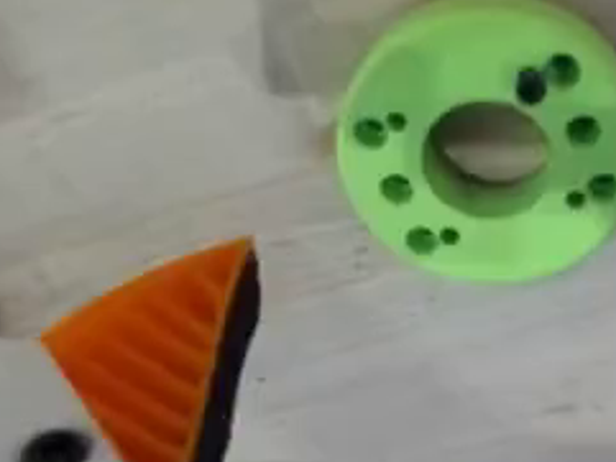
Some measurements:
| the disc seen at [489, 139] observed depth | 0.275m |
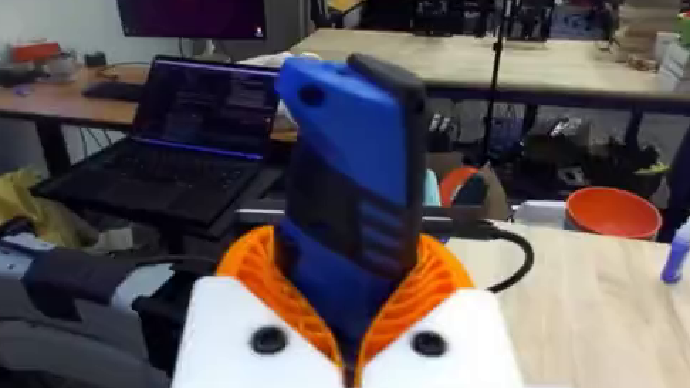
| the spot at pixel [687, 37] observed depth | 1.872m |
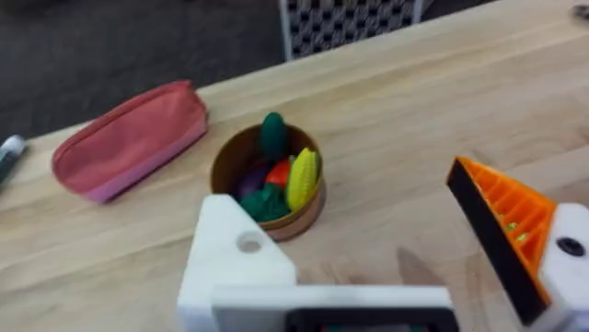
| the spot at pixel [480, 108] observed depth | 0.568m |
